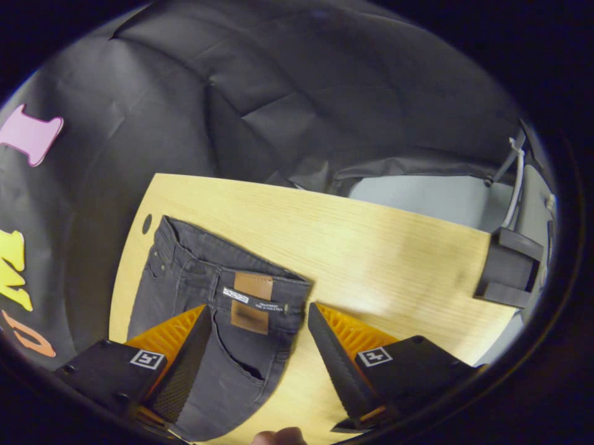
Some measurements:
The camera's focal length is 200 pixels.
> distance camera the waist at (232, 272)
Its depth is about 7.2in.
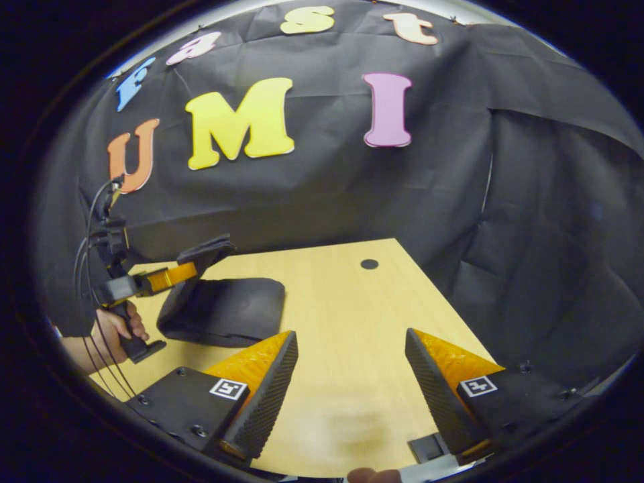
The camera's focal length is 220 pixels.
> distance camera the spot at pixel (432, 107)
Its depth is about 21.3in.
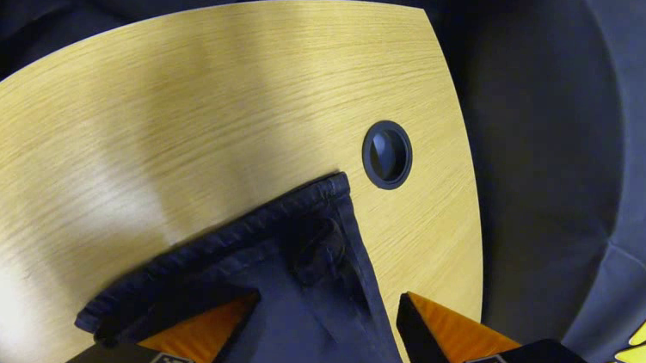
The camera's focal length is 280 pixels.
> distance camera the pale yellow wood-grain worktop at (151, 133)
Its depth is about 4.6in.
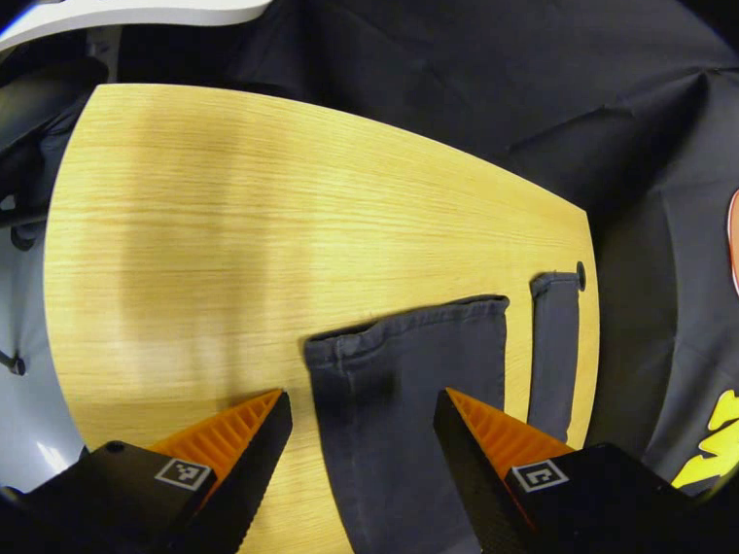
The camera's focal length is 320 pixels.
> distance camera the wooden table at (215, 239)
Its depth is about 5.3in.
